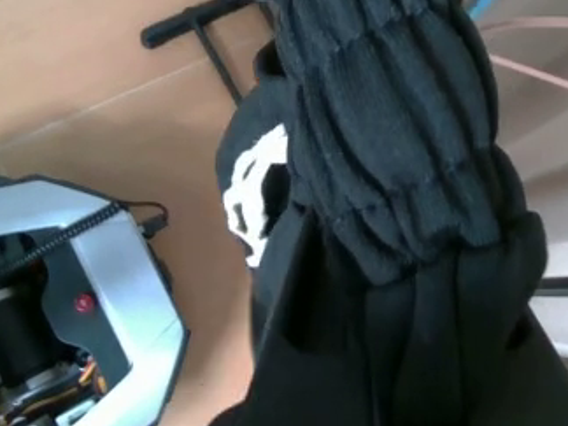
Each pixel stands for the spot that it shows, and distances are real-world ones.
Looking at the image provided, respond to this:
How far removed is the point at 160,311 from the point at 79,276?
0.146 m

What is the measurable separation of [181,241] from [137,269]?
269 millimetres

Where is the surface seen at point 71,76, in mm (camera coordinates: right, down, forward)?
(-464, -300, 1273)

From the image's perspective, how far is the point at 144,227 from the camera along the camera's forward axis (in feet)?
3.396

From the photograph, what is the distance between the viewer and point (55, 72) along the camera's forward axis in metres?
1.269

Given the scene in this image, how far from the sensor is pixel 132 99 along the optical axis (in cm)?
128.7

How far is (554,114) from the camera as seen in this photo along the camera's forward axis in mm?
758

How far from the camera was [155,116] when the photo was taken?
4.230 feet

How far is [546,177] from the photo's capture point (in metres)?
0.973

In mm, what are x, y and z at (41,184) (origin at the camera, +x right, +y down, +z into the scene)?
(-408, -48, 992)

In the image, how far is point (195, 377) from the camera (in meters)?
1.237

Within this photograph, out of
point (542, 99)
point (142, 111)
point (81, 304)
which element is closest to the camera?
point (542, 99)

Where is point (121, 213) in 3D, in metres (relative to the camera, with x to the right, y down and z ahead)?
(-0.275, 0.000, 0.996)

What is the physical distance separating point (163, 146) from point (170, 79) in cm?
15.6

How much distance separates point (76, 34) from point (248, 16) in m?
0.386

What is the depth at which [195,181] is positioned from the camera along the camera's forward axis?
128.4cm

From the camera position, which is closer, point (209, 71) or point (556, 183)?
point (556, 183)

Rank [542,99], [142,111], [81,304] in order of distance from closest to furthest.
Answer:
[542,99] → [81,304] → [142,111]

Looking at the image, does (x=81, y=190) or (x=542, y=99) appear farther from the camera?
(x=81, y=190)

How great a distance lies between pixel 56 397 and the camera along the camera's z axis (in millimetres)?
1069

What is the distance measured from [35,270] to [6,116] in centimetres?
41.9

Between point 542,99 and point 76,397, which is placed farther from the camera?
point 76,397

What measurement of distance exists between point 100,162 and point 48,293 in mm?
371
